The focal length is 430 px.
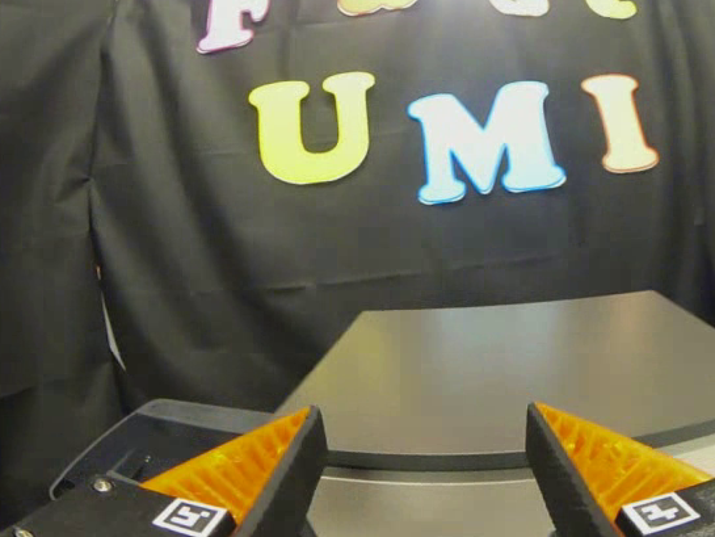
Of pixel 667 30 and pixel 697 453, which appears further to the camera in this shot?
pixel 667 30

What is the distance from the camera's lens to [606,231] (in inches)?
35.06

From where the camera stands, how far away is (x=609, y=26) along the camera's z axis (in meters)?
0.84

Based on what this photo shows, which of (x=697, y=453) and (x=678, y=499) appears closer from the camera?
(x=678, y=499)

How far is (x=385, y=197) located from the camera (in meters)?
1.00

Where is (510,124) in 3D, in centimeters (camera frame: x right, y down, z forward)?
(35.6, -39.2, 91.6)

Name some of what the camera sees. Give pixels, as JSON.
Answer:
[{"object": "washing machine", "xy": [538, 374]}]

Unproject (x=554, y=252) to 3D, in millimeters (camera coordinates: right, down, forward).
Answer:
(455, -37, 926)

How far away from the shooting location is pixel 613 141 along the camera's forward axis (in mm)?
859

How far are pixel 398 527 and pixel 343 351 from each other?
0.642ft

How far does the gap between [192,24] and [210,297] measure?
881 mm

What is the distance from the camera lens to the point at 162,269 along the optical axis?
3.327ft

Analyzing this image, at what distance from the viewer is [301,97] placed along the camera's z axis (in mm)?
1013

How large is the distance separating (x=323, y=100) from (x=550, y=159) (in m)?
0.59

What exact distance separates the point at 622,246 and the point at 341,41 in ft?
3.10

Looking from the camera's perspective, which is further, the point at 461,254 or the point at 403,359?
the point at 461,254

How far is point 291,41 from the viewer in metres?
1.01

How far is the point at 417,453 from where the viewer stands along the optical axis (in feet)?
0.71
